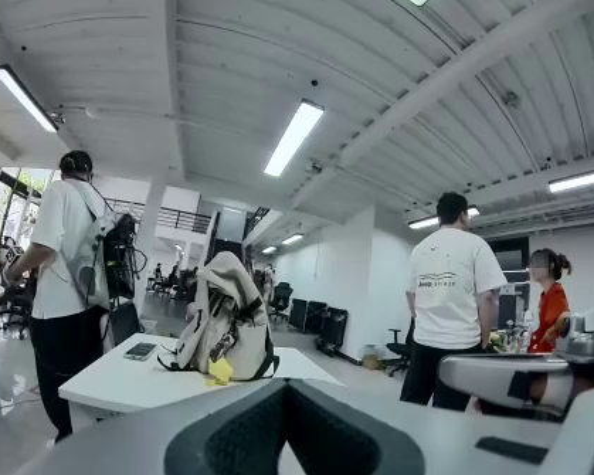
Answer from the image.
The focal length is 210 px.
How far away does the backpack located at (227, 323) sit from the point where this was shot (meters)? 0.585 meters or so.
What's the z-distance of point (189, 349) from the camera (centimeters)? It's roughly 54.0 centimeters from the lens.
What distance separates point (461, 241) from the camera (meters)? Approximately 1.009 meters.
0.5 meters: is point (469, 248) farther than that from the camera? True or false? True
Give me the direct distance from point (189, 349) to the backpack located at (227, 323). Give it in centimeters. Roughly 14.5 centimeters in a straight line.
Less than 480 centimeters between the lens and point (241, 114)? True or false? True
